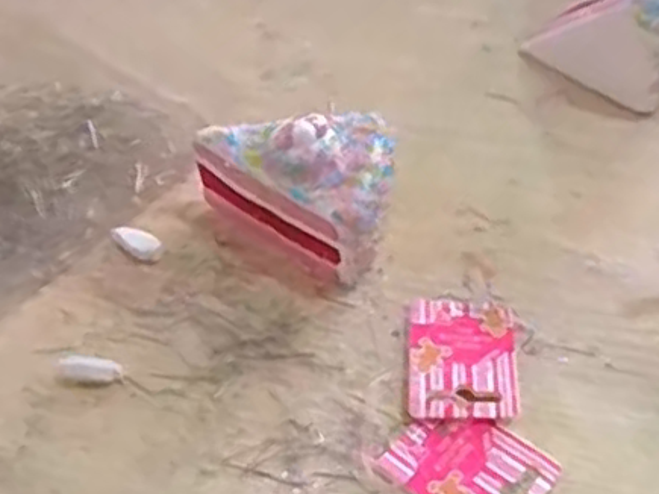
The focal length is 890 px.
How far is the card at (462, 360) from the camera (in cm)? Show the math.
Endpoints: (455, 300), (455, 420)
Physical size ~ 5.0 cm
Size in the image = 420 - 300 = 120 px
Distance from the camera = focal length * physical size / size in the image = 890 * 5.0 / 120 = 37.1 cm
